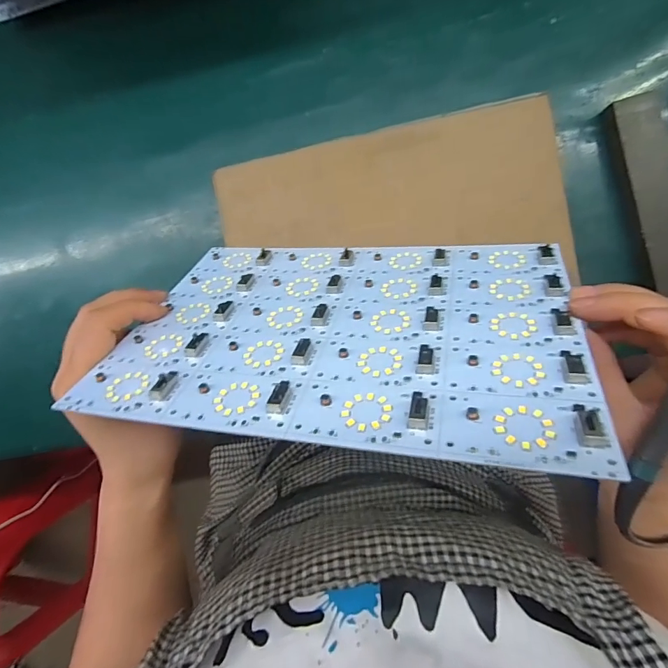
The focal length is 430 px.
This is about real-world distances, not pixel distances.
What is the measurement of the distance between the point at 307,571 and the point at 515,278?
19.3cm

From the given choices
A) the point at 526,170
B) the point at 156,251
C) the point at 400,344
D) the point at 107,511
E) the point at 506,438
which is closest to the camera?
the point at 506,438

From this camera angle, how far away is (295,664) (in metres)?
0.189

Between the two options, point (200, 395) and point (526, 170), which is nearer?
point (200, 395)

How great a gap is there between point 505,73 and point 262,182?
19.7 centimetres

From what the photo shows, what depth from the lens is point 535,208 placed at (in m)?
0.303

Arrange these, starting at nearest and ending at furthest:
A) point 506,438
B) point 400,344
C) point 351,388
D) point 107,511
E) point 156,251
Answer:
point 506,438 < point 351,388 < point 400,344 < point 107,511 < point 156,251

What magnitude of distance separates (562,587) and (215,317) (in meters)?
0.234

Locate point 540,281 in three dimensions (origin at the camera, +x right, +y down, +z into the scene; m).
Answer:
(0.112, -0.029, 0.231)

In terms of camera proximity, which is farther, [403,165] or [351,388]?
[403,165]

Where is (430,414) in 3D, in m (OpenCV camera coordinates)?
(0.039, 0.033, 0.172)

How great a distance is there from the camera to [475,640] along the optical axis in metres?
0.200

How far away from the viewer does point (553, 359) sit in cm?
18.5

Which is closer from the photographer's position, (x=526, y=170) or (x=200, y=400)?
(x=200, y=400)

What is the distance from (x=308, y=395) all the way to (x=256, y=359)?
0.041 metres

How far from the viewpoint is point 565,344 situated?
0.192m

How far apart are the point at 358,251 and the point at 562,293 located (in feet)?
0.423

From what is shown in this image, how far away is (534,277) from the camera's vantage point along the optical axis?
23.6 cm

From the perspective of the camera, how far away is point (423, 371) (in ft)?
0.631

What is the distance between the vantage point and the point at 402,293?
24.4 cm

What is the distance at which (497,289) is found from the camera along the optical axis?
0.233 metres

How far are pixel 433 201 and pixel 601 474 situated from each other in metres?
0.228

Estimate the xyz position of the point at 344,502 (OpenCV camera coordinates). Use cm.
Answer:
(0.9, 14.1, 35.8)
